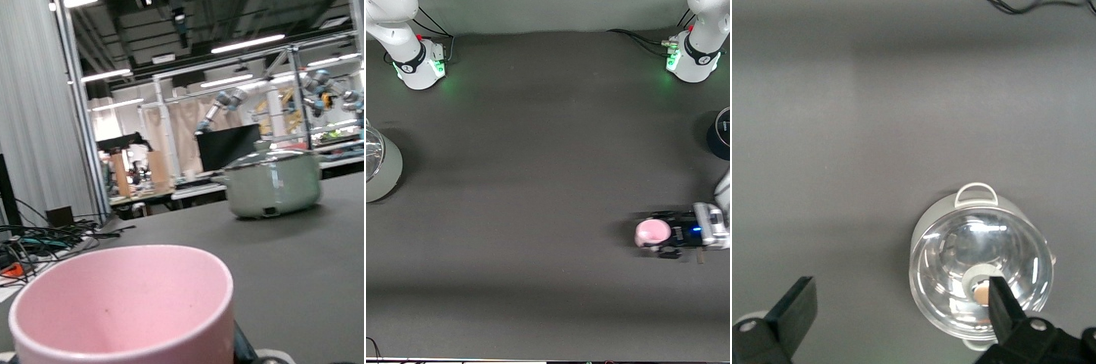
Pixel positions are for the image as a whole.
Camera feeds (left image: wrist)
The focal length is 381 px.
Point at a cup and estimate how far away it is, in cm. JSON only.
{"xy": [123, 342], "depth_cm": 14.4}
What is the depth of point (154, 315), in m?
0.144
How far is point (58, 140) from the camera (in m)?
2.713
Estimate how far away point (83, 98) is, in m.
1.630
